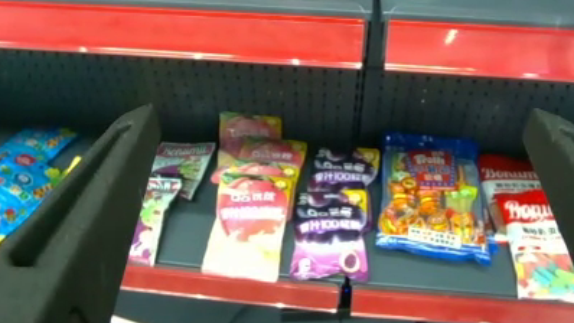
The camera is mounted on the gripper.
line length the surface at (276, 274) to the surface at (270, 202): 10.8 cm
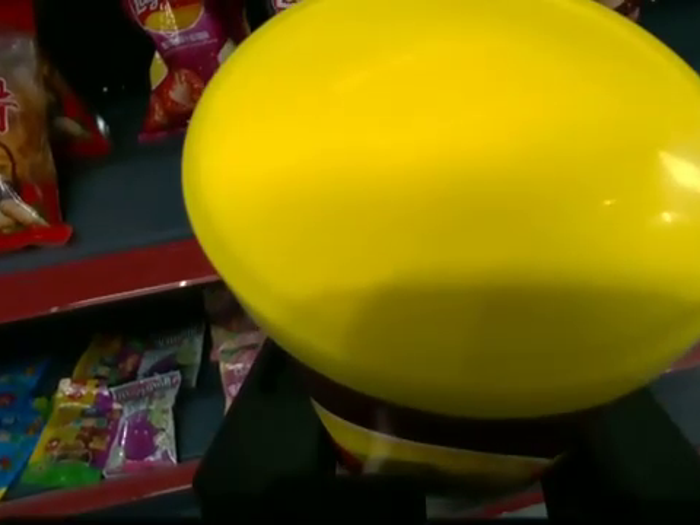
line length the surface at (236, 25) to the surface at (137, 145): 16.9 cm
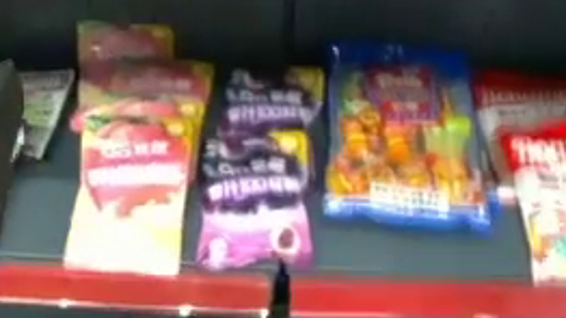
line length the surface at (376, 210) to the surface at (426, 70): 19.8 cm
